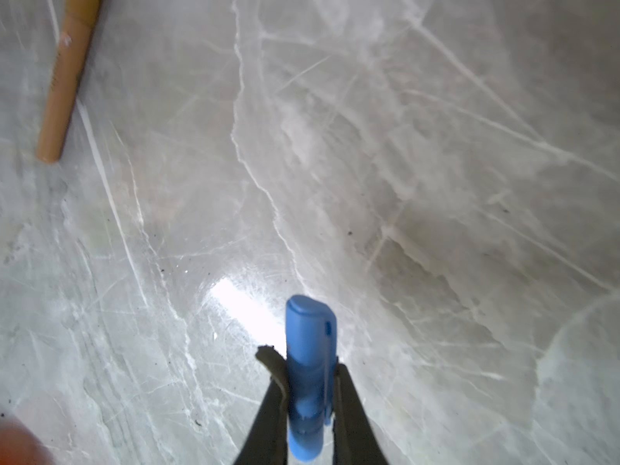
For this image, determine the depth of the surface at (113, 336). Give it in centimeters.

About 17.3cm

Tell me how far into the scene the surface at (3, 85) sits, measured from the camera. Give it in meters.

About 0.165m

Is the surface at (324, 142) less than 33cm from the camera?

Yes

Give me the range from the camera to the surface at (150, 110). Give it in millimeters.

About 150mm

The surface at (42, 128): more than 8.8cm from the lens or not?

Yes

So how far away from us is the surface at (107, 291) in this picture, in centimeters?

About 16.9cm

